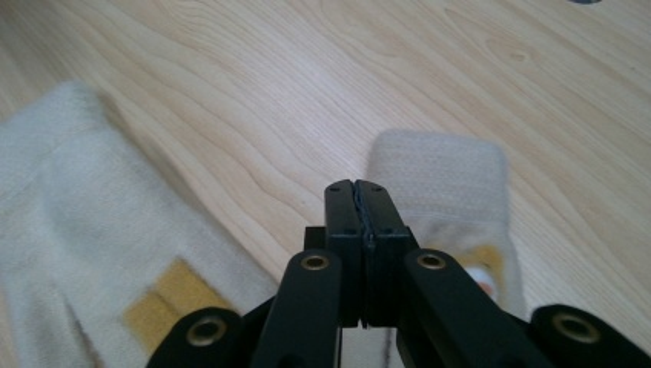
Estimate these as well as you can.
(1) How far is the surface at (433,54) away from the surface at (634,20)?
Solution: 155 mm
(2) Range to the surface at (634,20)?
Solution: 242 mm
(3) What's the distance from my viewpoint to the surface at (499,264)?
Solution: 171 mm
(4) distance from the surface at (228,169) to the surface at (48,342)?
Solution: 112 mm
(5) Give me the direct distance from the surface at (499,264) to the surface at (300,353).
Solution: 155 mm
